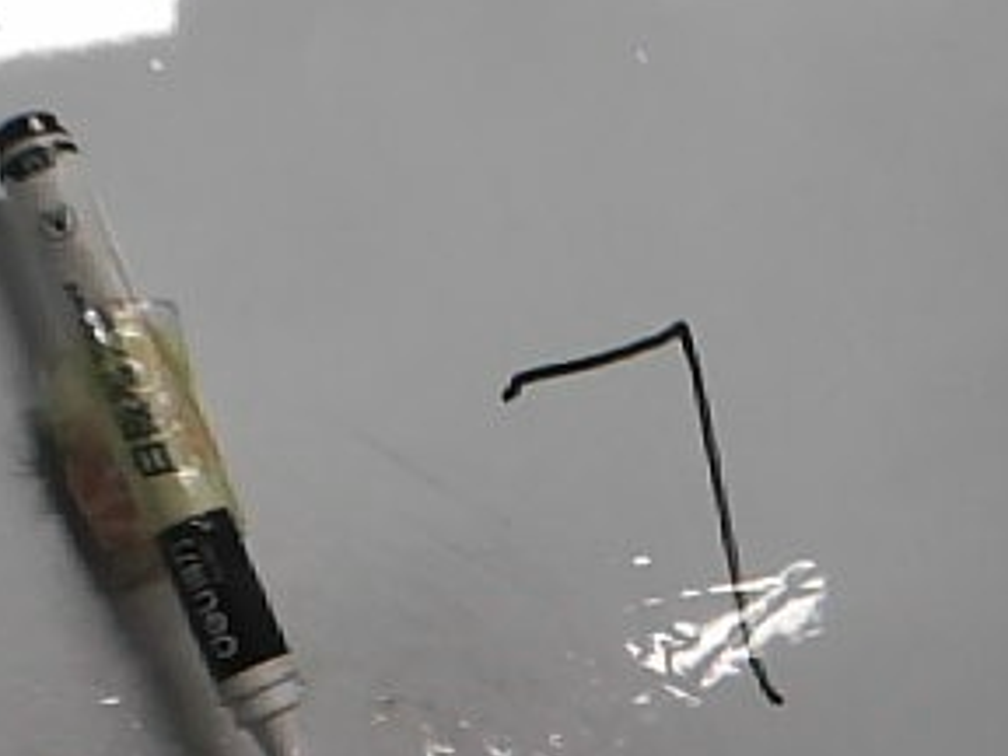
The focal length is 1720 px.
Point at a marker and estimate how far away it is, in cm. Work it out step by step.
Pixel: (166, 446)
Edge pixels: (119, 461), (206, 425)
Size in pixels = sqrt((206 - 119)**2 + (461 - 425)**2) = 94 px
Actual size ~ 1.7 cm
Distance from the camera = focal length * actual size / size in pixels = 1720 * 1.7 / 94 = 31.1 cm
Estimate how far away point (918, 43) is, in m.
0.454
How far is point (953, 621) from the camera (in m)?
0.401
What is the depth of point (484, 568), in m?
0.348
